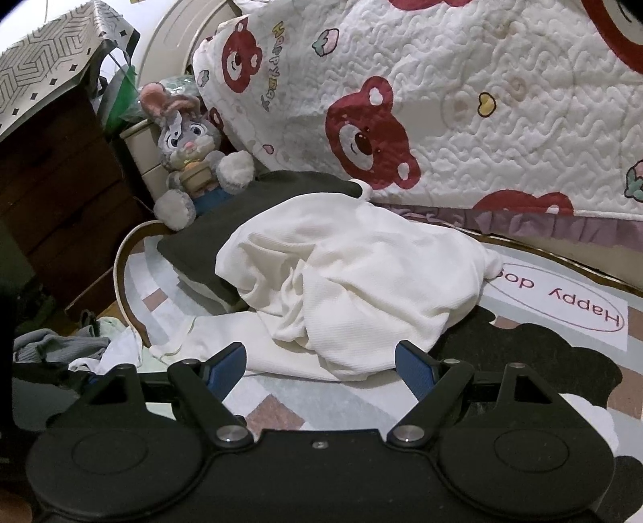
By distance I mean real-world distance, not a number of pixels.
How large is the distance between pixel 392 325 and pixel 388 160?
376 mm

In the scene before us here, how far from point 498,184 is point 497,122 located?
0.363 feet

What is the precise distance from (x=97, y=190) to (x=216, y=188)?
35.0 centimetres

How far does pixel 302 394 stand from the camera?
377 mm

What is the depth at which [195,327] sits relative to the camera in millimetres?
515

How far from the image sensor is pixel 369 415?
33.4 cm

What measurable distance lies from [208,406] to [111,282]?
770mm

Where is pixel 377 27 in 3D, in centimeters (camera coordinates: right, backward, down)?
(10.3, -39.8, -45.9)

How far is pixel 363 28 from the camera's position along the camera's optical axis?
0.418 meters

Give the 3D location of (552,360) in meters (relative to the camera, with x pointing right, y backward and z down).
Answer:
(0.308, -0.298, 0.110)

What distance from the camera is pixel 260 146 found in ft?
2.667

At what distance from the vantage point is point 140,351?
0.466 meters

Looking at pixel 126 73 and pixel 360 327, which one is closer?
pixel 360 327

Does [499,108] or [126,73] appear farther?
[126,73]

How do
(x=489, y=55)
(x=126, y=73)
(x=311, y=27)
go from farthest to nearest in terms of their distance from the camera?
(x=126, y=73) → (x=311, y=27) → (x=489, y=55)

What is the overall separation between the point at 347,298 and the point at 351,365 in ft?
0.283

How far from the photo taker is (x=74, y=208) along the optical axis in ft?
1.679

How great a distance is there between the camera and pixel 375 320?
370 millimetres

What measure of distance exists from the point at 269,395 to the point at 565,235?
21.52 inches

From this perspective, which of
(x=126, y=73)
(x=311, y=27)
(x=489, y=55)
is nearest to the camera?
(x=489, y=55)

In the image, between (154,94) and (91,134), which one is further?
(154,94)

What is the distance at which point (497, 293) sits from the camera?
410 millimetres

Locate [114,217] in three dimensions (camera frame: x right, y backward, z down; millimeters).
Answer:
(-528, -620, -153)
